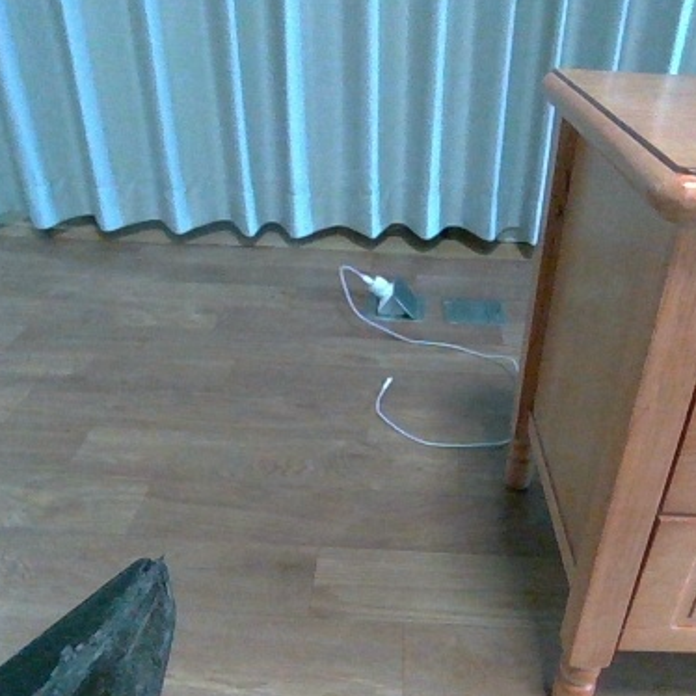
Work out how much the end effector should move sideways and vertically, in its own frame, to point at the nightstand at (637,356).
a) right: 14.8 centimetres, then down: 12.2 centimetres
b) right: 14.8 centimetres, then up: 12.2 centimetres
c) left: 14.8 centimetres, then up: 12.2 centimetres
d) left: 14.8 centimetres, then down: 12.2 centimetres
a
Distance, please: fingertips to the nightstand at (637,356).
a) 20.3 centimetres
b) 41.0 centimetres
b
